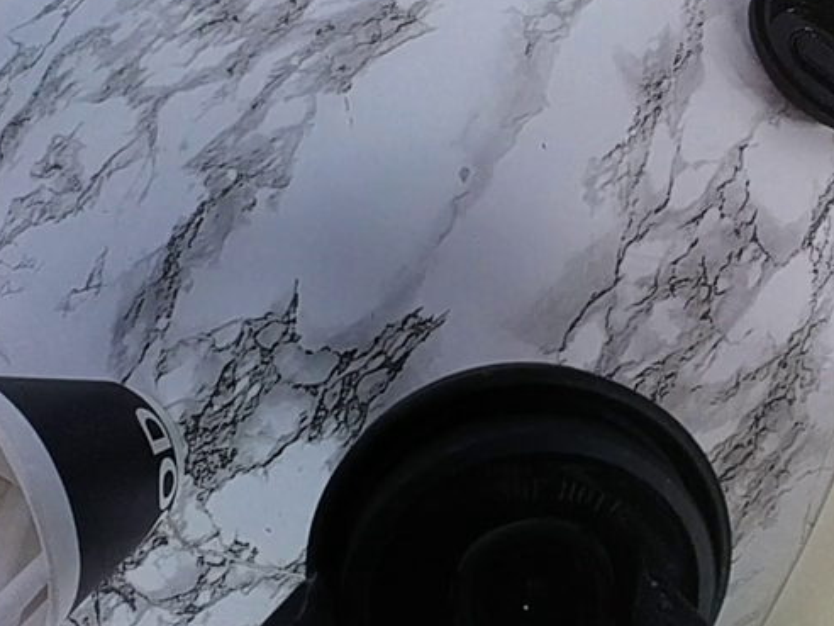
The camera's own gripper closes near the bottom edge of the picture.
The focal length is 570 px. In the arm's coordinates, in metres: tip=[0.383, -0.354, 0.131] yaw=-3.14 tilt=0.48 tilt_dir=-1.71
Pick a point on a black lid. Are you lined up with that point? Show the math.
Black lid: pixel (829, 44)
Going straight down, the gripper lands at: (482, 610)
Error right in the image ≈ 0.183 m
Error up in the image ≈ 0.186 m
Image right, in the arm's axes = (cos(yaw), sin(yaw)) = (cos(-3.14), sin(-3.14)) = (-1.000, -0.002)
Image up, in the arm's axes = (-sin(yaw), cos(yaw)) = (0.002, -1.000)
Move = error right · image right + error up · image up = 0.183 · (-1.000, -0.002) + 0.186 · (0.002, -1.000) = (-0.183, -0.186) m
Goal = tip + move = (0.383, -0.354) + (-0.183, -0.186) = (0.200, -0.540) m
Distance to move = √((-0.183)² + (-0.186)²) = 0.261 m
Lined up (within 0.02 m)? 0.261 ≥ 0.02, so no
